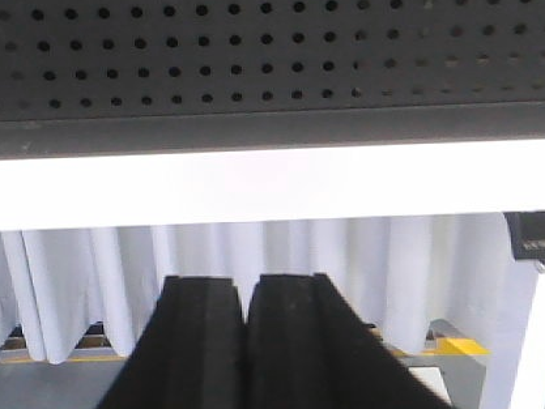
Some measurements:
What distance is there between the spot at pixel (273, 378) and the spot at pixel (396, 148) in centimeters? ~29 cm
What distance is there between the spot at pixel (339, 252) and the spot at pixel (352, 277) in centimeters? ~9 cm
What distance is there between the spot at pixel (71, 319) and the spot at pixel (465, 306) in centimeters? ~80 cm
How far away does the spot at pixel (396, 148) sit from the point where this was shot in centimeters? ~36 cm
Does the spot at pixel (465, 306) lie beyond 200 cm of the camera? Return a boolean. False
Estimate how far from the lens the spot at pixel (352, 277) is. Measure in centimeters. ~131 cm
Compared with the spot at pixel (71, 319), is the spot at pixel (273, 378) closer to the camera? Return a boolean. True
